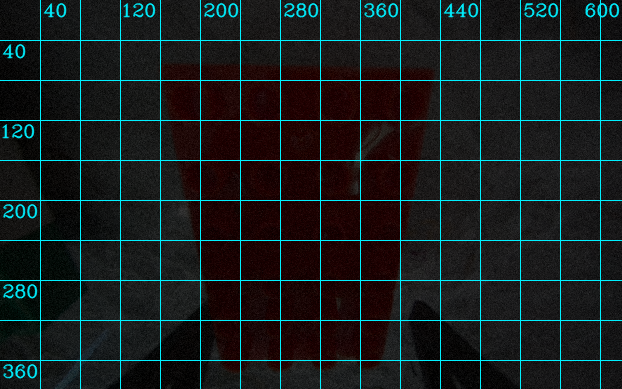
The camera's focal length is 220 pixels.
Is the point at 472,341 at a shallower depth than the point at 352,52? no
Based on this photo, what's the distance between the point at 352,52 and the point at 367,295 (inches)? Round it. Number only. 3
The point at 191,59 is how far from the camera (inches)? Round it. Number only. 3
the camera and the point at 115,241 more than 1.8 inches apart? yes
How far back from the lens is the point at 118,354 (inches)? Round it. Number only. 5
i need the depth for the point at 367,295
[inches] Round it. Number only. 3
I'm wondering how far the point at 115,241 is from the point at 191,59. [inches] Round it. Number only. 4
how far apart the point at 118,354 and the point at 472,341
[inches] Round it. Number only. 9
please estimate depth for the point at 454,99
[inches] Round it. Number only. 4
